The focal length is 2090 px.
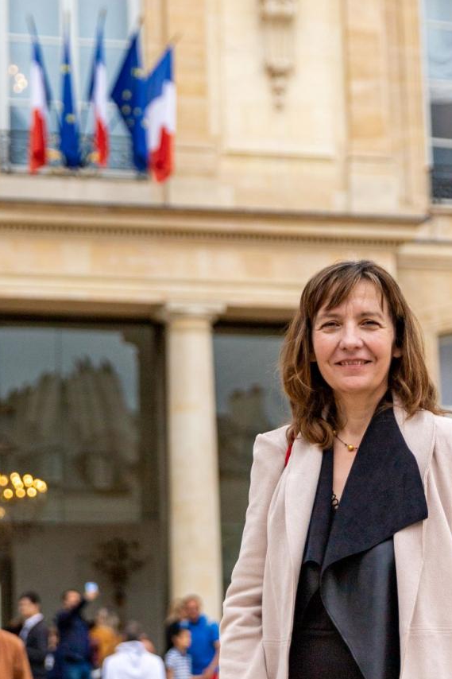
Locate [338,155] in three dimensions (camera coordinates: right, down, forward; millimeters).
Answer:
(1057, -1735, 19739)

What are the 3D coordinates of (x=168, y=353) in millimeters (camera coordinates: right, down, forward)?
(-529, 127, 19064)

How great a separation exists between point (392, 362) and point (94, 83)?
15542 mm

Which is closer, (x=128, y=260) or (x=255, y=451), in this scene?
(x=255, y=451)

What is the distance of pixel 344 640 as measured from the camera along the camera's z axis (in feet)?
10.6

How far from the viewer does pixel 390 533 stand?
3304 mm

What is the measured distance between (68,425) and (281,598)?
1621 cm

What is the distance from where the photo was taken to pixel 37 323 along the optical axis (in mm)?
19479

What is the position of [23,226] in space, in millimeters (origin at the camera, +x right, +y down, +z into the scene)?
(-1801, -1006, 18599)

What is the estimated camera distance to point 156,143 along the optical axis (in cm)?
1859

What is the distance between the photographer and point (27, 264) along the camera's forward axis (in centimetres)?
1859

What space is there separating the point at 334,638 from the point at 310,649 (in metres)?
0.04

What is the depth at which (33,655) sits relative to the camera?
16.0 metres

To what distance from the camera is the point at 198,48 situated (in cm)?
1952

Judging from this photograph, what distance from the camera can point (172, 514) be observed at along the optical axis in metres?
18.7

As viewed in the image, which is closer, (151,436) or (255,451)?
(255,451)

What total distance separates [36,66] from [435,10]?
490 cm

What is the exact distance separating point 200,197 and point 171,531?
3.06m

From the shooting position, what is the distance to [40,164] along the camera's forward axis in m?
18.6

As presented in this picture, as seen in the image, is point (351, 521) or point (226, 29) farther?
point (226, 29)

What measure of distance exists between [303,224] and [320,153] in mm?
845
